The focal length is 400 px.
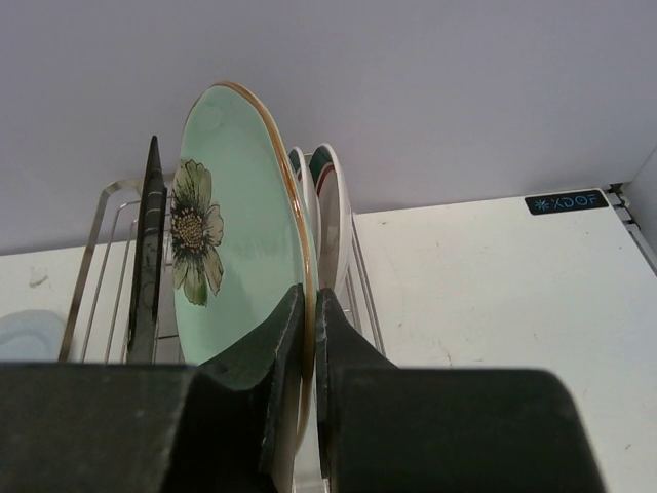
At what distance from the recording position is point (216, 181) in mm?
221

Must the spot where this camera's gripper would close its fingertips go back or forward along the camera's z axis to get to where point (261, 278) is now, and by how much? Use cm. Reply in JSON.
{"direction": "forward", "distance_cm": 4.1}

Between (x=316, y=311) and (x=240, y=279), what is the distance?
0.101 m

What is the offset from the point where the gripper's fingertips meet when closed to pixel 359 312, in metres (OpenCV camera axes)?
(0.045, 0.059, 0.358)

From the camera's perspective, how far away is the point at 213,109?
0.672ft

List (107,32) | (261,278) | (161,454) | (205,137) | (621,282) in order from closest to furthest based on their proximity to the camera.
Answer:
1. (161,454)
2. (261,278)
3. (205,137)
4. (107,32)
5. (621,282)

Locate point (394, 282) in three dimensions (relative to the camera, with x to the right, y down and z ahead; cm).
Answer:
(8.6, 4.0, 52.6)

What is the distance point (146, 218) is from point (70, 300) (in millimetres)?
323

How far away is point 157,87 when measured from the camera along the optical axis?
41.7 cm

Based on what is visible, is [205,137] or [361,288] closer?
[205,137]

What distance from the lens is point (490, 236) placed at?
0.553 meters

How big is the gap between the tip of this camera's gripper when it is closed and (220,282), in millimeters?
101

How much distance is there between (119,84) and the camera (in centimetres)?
41.0

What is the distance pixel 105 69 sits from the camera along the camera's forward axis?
0.393m

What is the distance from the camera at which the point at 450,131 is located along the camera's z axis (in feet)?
1.624

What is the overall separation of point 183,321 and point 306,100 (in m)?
0.286

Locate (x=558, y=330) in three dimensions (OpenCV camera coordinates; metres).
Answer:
(0.272, 0.092, 0.471)

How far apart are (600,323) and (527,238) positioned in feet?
0.446

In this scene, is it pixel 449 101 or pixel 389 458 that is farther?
pixel 449 101

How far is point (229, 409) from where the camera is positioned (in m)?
0.039

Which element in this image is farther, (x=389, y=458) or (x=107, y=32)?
(x=107, y=32)

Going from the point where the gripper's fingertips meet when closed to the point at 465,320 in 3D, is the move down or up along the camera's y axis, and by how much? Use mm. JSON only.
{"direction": "down", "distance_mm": 66}

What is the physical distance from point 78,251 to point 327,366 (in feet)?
2.119

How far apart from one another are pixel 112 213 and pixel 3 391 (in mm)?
608

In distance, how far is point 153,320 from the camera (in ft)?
0.970

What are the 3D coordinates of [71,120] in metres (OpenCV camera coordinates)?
(-0.285, -0.146, 0.440)

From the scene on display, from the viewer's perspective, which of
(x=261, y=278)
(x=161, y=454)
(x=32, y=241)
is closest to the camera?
(x=161, y=454)
